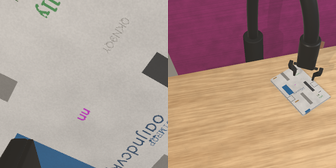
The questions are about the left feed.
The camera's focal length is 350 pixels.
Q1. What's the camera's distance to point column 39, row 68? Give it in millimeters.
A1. 149 mm

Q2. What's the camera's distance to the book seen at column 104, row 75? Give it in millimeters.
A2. 146 mm

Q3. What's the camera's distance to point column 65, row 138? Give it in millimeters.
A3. 167 mm

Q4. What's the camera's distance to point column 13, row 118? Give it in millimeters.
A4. 165 mm

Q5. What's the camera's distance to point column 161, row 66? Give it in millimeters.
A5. 139 mm

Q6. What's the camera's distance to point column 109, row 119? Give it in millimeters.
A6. 158 mm

